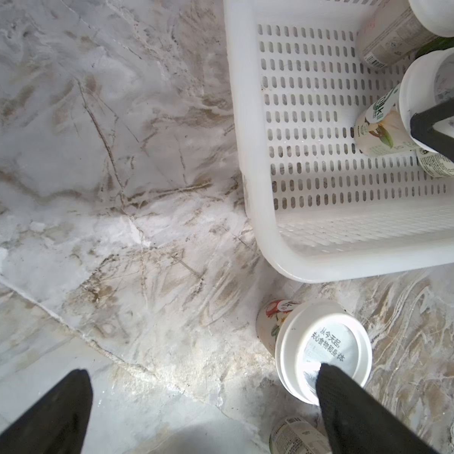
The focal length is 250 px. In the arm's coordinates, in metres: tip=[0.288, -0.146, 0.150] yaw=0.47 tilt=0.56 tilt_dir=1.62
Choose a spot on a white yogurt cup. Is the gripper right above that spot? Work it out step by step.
White yogurt cup: at (311, 335)
Going straight down, the gripper lands at: (167, 300)
Error right in the picture ≈ 0.090 m
Error up in the picture ≈ -0.011 m
Picture right, in the arm's axes = (cos(yaw), sin(yaw)) = (cos(0.47), sin(0.47)) = (0.892, 0.453)
Picture up, in the arm's axes = (-sin(yaw), cos(yaw)) = (-0.453, 0.892)
Move = error right × picture right + error up × picture up = 0.090 × (0.892, 0.453) + (-0.011) × (-0.453, 0.892) = (0.085, 0.031) m
New position = tip + move = (0.288, -0.146) + (0.085, 0.031) = (0.373, -0.115) m
Distance to move = √(0.085² + 0.031²) = 0.090 m
Lined up (within 0.02 m)? 0.090 ≥ 0.02, so no
